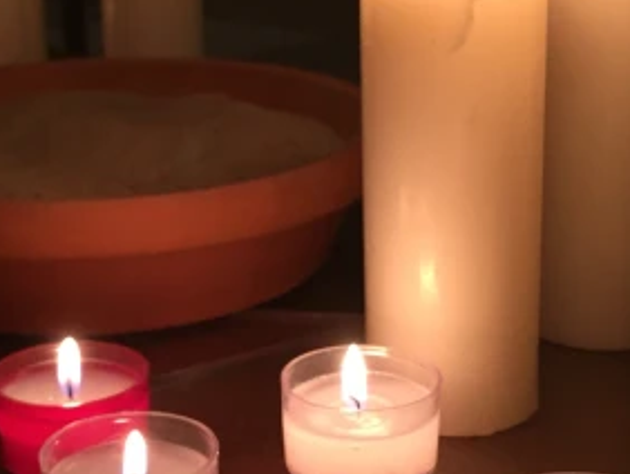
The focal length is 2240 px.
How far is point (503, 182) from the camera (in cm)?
76.0
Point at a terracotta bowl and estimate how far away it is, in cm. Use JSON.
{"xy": [79, 231], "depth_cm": 80.8}
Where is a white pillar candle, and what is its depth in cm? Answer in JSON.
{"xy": [622, 41], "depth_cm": 80.8}
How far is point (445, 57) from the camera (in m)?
0.737
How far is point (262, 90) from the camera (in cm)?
100.6
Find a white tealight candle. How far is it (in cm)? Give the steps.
Position in the image: (360, 421)
Endpoints: (284, 408), (436, 434)
Apparent size = sqrt((436 - 284)^2 + (434 - 408)^2) = 154 px
Actual size ≈ 5.1 cm
Depth = focal length * actual size / apparent size = 2240 * 5.1 / 154 = 74.2 cm
